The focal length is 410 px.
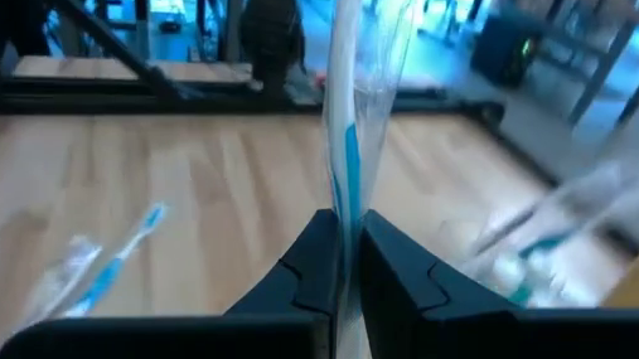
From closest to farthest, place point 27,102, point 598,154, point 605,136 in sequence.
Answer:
1. point 27,102
2. point 598,154
3. point 605,136

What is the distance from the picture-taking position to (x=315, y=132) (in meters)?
0.602

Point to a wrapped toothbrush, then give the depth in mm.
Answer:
[348, 127], 93 mm

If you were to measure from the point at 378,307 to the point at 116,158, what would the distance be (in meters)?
0.463

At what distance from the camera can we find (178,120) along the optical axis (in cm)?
56.1

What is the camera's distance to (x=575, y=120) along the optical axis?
3.028 m

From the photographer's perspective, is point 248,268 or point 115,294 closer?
point 115,294

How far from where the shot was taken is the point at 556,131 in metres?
2.819

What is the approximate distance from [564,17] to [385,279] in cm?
389.6

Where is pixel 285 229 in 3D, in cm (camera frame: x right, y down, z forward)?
(-3.6, 5.2, 43.2)

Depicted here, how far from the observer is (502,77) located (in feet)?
10.747

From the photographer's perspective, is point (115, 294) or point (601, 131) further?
point (601, 131)

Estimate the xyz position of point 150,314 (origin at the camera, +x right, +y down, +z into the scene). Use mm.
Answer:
(-134, 106, 327)

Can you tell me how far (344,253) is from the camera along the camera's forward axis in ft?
0.301

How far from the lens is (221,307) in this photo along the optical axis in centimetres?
34.4

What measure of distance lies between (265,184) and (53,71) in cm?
37.5

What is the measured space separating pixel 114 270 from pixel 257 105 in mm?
329

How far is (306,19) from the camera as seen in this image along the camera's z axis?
0.553 meters
